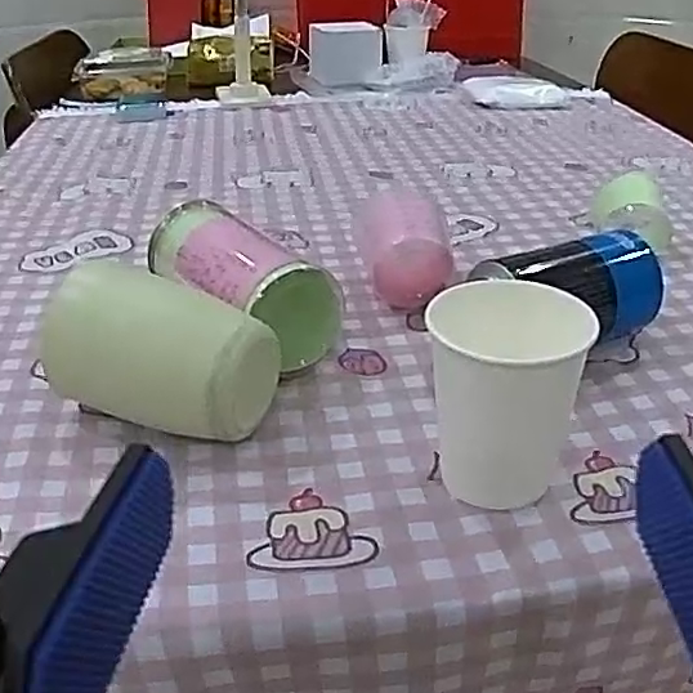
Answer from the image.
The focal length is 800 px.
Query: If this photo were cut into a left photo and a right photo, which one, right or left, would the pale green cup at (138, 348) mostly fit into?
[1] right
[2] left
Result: 2
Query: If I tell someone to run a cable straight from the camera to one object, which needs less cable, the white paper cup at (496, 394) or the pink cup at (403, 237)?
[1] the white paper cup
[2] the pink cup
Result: 1
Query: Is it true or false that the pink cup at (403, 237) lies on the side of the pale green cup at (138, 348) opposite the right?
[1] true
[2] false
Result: 2
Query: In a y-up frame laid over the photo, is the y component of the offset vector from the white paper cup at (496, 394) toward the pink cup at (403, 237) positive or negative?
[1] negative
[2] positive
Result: 2
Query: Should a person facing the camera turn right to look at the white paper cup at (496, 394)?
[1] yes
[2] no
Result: 2
